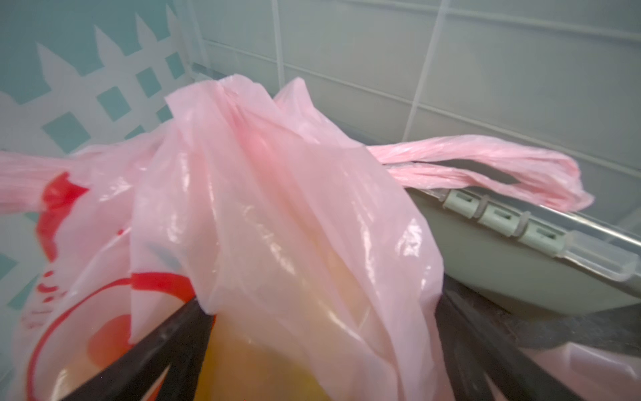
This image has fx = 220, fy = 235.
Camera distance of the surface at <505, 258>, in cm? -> 14.7 cm
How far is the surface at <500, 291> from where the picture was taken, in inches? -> 6.9 in
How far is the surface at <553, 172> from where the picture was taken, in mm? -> 92 mm
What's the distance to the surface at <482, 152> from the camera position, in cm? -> 10.0 cm
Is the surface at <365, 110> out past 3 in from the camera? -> yes
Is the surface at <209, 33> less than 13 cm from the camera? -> no
